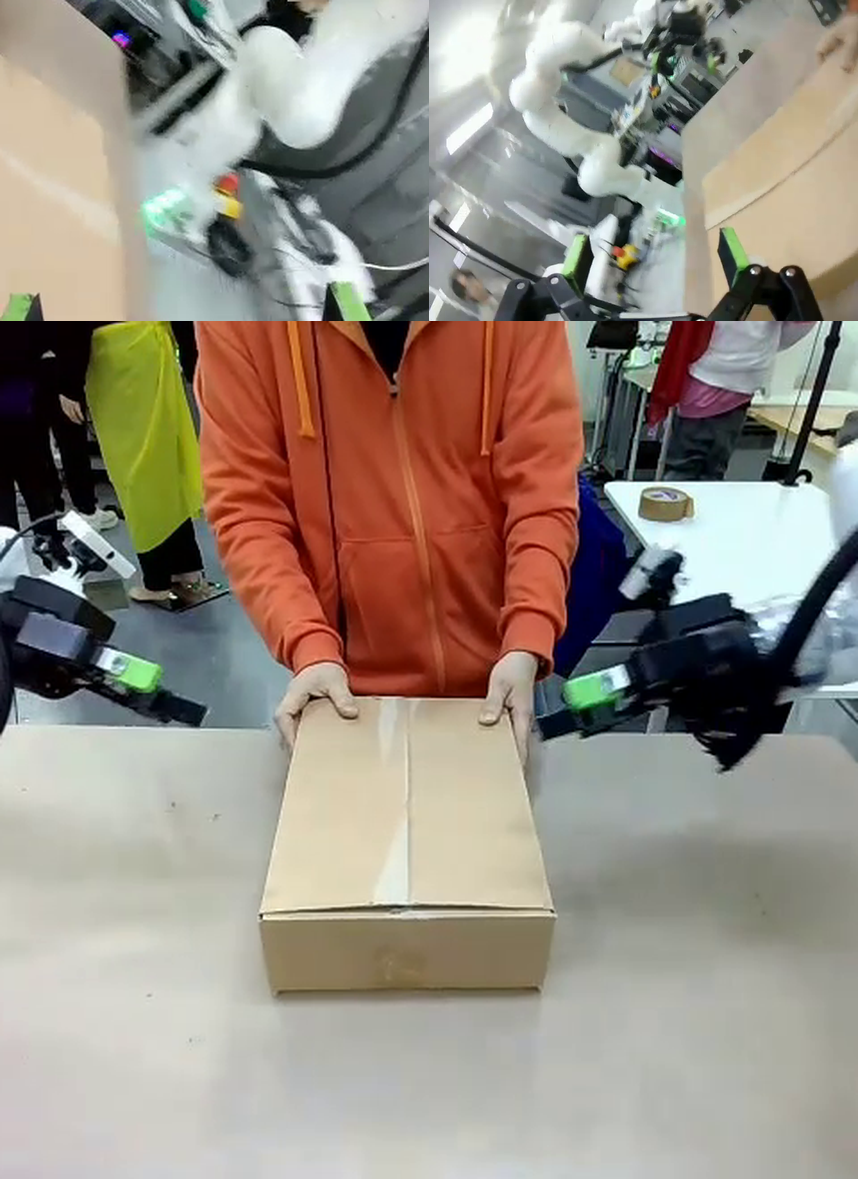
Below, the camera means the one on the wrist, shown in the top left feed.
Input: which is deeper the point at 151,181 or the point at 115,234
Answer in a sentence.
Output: Comparing how far the point at 151,181 and the point at 115,234 are from the camera, the farther is the point at 151,181.
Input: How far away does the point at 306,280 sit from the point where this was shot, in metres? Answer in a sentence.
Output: Relative to the camera, the point at 306,280 sits at a depth of 1.087 metres.
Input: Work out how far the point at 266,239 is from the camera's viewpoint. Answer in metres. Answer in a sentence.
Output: The point at 266,239 appears at a camera distance of 1.146 metres.
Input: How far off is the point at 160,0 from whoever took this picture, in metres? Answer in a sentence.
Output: The point at 160,0 sits 1.921 metres from the camera.
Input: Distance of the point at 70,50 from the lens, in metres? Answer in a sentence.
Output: From the viewpoint of this photo, the point at 70,50 is 0.747 metres away.
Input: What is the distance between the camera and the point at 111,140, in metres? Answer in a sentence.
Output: The z-distance from the camera to the point at 111,140 is 0.690 metres.
